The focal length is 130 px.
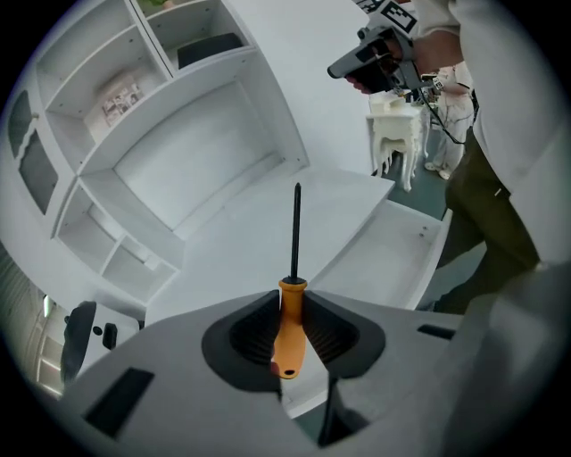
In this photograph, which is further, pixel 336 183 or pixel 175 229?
pixel 175 229

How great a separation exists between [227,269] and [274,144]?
2.074ft

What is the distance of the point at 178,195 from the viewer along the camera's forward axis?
0.510 m

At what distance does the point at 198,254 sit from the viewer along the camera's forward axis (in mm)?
440

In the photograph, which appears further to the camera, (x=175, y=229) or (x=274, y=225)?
(x=175, y=229)

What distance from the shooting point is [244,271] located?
0.305 meters

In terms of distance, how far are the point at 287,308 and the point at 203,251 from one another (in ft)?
1.497

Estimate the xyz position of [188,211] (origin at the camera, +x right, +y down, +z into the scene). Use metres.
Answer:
(-0.476, -0.071, 0.563)

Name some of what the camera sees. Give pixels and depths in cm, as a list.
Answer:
- drawer (393, 253): 30.5 cm
- screwdriver (290, 328): 10.1 cm

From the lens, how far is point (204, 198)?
582 millimetres

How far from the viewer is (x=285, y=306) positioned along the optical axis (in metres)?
0.103

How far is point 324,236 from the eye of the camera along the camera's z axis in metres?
0.288

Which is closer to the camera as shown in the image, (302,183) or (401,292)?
(401,292)

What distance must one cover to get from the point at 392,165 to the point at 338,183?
1.690 metres

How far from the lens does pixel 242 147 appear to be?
578 millimetres

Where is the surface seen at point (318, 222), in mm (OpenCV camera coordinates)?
(74, -10, 320)

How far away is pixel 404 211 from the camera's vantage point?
29.7 centimetres

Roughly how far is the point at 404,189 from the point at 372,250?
134.2 centimetres
